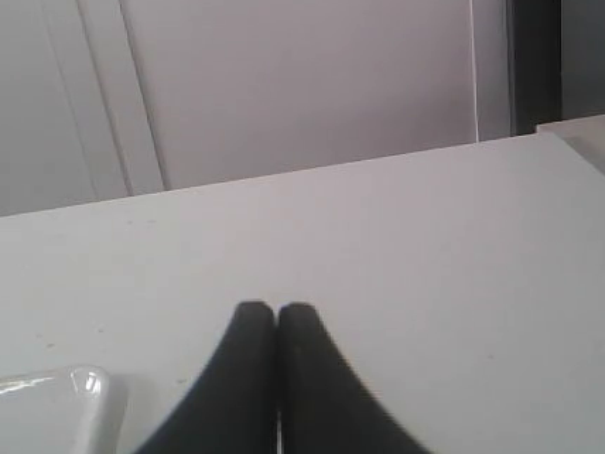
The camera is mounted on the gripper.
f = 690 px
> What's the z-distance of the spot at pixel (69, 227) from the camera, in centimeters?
72.2
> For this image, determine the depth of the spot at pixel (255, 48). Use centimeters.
87.8
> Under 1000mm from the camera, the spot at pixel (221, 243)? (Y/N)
Y
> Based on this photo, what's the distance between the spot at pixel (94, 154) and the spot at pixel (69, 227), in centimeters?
24.5
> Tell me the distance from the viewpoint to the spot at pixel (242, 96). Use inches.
35.8
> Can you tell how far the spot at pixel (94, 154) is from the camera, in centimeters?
94.1
